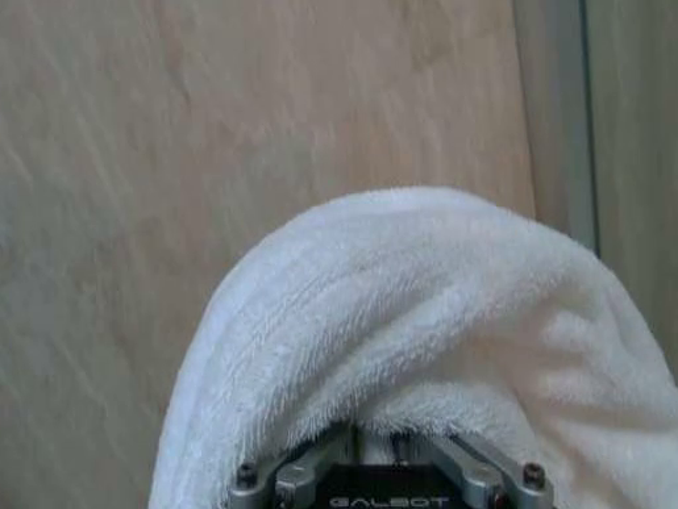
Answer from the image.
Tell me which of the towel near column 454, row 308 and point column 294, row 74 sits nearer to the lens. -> towel near column 454, row 308
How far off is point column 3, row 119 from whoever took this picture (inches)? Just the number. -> 13
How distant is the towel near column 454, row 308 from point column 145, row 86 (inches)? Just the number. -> 12
